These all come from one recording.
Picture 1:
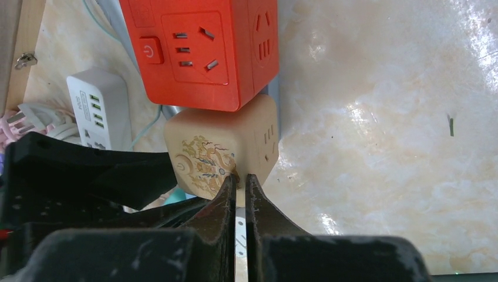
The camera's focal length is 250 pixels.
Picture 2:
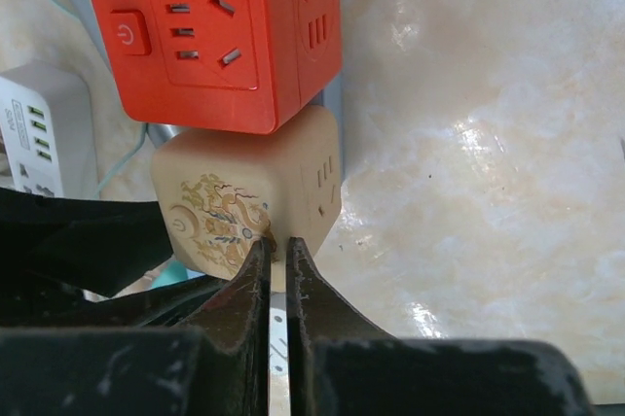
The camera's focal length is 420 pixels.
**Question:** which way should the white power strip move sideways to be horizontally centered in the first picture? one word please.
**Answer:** right

